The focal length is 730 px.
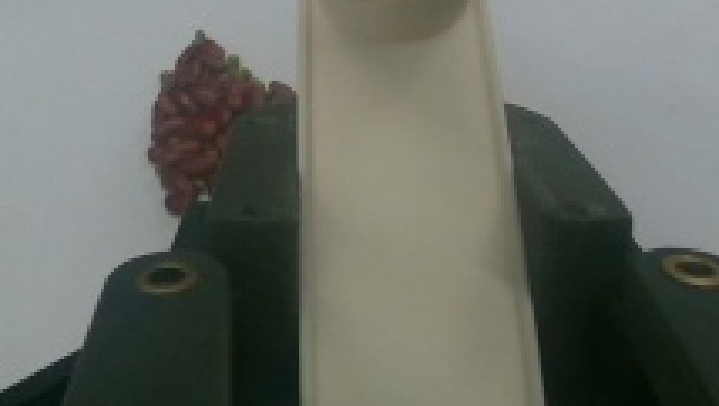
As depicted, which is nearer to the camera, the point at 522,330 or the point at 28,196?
the point at 522,330

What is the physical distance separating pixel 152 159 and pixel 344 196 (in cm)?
19.5

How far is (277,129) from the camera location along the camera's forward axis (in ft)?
0.323

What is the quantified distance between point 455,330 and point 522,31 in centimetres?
24.7

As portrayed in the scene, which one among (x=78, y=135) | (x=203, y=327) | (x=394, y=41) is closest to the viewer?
(x=203, y=327)

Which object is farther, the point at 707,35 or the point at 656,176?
the point at 707,35

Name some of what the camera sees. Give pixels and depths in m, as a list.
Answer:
- brush (414, 236): 0.082 m

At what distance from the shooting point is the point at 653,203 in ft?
0.803

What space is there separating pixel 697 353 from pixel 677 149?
0.216 m

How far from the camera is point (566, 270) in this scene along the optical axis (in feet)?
0.260

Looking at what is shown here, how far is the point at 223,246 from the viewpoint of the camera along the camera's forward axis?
79mm

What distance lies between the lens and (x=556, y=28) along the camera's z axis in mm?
303

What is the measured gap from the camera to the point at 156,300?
2.76 inches

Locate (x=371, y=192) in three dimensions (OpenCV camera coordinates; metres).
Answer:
(0.001, -0.001, 0.085)

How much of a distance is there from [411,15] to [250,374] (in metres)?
0.047

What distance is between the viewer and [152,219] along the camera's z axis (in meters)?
0.249

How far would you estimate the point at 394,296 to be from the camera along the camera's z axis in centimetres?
7.9

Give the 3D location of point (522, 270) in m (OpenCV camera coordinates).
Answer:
(0.018, 0.007, 0.081)
